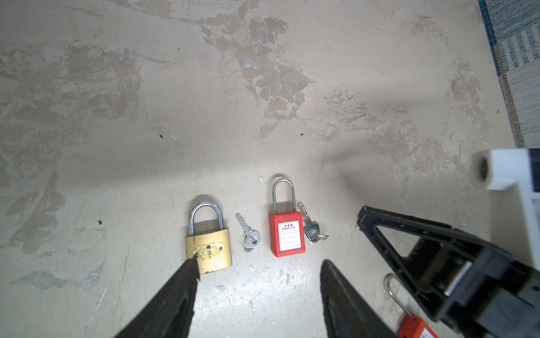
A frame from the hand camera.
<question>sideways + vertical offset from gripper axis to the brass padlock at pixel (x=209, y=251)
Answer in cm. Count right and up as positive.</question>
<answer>(-5.3, -8.7)</answer>
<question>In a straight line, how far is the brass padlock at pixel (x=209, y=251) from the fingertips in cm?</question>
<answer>13.3</answer>
